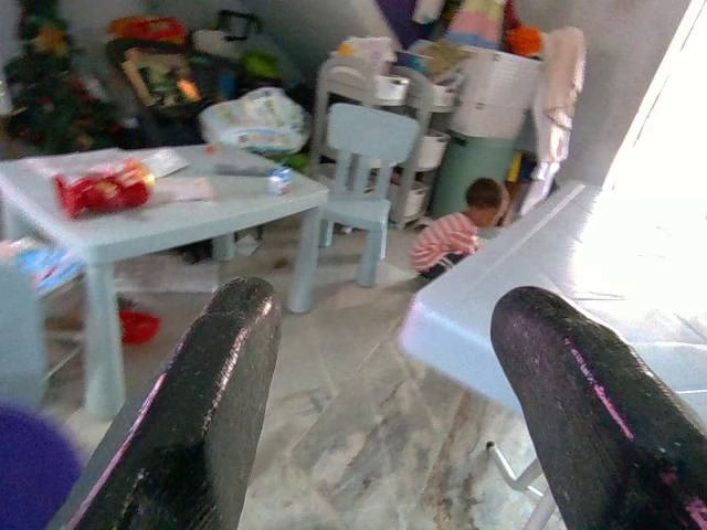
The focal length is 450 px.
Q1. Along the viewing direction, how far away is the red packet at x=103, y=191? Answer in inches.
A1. 37.1 in

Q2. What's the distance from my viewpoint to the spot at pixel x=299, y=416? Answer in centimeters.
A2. 116.8 cm

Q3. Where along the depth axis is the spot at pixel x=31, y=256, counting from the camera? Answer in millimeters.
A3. 1052 mm

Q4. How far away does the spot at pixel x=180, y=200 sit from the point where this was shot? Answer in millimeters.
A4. 1108 mm

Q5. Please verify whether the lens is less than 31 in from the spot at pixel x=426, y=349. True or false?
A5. True

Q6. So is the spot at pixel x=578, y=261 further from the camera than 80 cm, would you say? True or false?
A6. False

